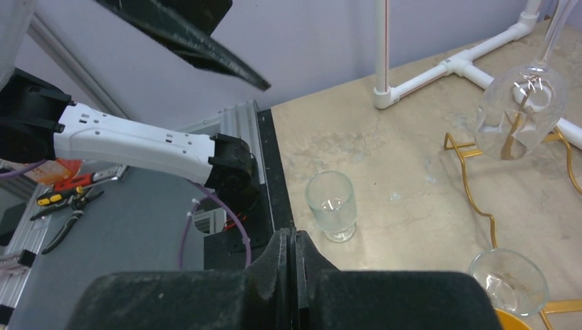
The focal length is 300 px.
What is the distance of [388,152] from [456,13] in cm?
38.3

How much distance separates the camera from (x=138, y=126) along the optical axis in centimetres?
41.6

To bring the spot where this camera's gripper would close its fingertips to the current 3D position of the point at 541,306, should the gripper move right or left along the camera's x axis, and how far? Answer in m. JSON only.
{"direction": "right", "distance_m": 0.238}

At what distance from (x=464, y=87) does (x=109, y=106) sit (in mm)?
770

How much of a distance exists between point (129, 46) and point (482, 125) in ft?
2.086

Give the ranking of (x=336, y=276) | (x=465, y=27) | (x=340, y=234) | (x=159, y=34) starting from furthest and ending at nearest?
(x=465, y=27)
(x=340, y=234)
(x=159, y=34)
(x=336, y=276)

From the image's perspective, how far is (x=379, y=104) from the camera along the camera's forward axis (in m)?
0.623

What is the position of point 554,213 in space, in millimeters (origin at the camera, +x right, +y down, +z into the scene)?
(378, 65, 432)

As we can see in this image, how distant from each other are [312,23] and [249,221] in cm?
43.2

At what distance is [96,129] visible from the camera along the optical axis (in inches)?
14.92

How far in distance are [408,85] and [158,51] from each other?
0.525 m

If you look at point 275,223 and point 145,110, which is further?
point 145,110

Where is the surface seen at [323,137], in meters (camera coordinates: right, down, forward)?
(0.057, -0.066, 0.631)

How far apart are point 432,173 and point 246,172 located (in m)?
0.321

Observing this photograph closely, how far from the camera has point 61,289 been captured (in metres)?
0.553

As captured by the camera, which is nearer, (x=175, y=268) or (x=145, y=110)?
(x=175, y=268)

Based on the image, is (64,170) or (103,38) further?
(64,170)

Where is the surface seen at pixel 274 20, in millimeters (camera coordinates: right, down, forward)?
(-46, -306, 612)

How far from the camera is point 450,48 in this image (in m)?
0.727

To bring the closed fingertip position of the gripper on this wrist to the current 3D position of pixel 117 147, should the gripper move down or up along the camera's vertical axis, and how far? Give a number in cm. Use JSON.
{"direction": "up", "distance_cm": 5.5}

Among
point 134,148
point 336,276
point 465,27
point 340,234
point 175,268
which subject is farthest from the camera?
point 465,27

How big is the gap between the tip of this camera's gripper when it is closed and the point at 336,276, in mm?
115

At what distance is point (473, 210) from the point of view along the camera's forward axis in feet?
1.519

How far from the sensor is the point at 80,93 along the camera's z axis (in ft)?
2.059

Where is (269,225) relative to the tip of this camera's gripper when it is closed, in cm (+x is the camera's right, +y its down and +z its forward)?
(-4.6, 7.4, 38.1)

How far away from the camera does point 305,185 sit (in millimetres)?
568

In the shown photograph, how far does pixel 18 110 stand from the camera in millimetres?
327
